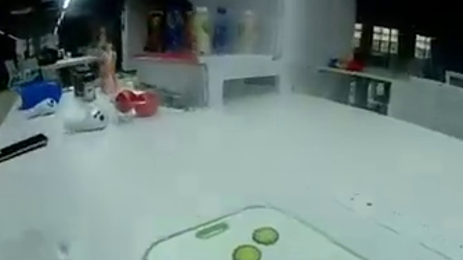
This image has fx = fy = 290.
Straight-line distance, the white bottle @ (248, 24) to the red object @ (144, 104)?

Estimated: 0.545 m.

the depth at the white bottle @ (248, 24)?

Its depth is about 1.070 m.

